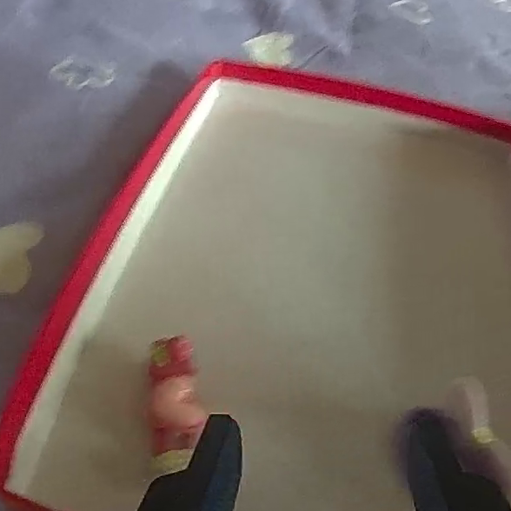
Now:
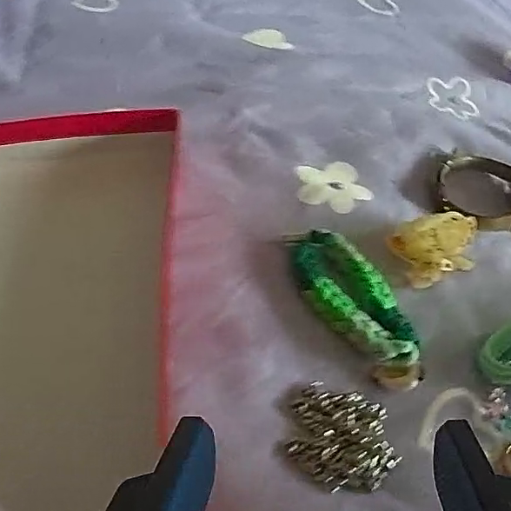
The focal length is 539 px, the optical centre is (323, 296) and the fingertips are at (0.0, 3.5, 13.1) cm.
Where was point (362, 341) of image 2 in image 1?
out of view
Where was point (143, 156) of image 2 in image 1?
[477, 155]
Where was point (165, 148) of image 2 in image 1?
[507, 155]
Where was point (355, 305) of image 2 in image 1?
out of view
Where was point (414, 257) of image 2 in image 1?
out of view
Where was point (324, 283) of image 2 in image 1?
out of view
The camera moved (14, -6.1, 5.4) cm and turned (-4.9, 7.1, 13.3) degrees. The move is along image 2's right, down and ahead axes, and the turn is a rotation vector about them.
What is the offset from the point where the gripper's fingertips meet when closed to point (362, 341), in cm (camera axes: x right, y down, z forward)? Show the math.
In image 1: out of view, so can't triangulate
Depth ≈ 22.5 cm
Right of the camera = (x − centre x) × depth / focal length = (362 − 323) × 22.5 / 539 = 1.6 cm
Down from the camera = (y − centre y) × depth / focal length = (341 − 296) × 22.5 / 539 = 1.9 cm
Offset = (right, down, depth) − fingertips = (1.6, 1.9, 22.5) − (0.0, 3.5, 13.1) = (1.6, -1.6, 9.4) cm
Between the fingers? no
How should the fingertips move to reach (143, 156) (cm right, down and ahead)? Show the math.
In image 1: (477, 155)
Lens distortion: too large to triangulate
Depth ≈ 27.8 cm
Right of the camera ≈ -9.9 cm
Down from the camera ≈ -7.7 cm
Offset = (right, down, depth) − fingertips = (-9.9, -7.7, 27.8) − (0.0, 3.5, 13.1) = (-9.9, -11.2, 14.7) cm
Between the fingers? no
